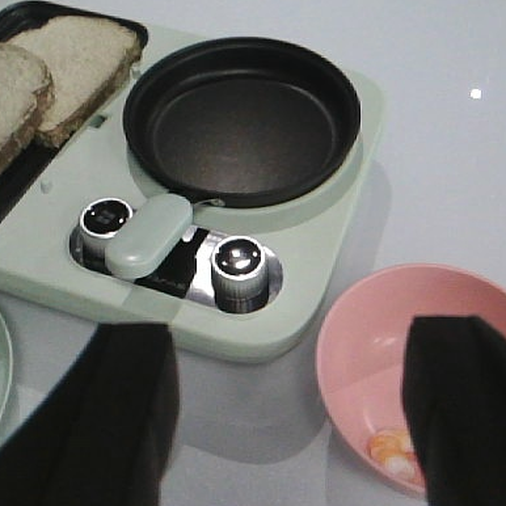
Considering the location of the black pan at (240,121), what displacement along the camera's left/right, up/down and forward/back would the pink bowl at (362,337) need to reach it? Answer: Left 7.8 centimeters, up 13.9 centimeters and forward 9.2 centimeters.
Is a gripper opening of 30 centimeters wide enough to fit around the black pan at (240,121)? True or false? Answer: True.
